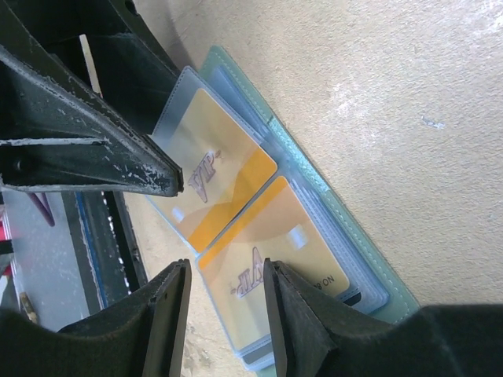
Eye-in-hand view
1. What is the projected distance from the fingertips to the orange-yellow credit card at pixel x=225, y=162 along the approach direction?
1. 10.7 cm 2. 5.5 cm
2.
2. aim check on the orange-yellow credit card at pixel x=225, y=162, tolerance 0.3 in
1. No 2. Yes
1.
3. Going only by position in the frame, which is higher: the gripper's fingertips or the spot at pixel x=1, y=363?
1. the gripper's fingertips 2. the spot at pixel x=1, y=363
1.
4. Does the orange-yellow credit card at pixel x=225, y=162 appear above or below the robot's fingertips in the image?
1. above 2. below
1.
